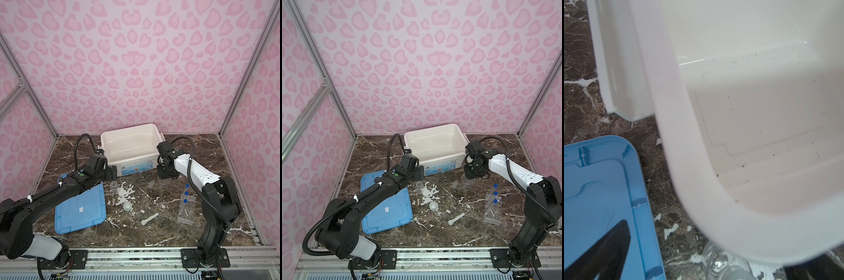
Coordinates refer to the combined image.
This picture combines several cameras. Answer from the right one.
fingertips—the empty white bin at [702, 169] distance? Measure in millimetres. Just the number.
59

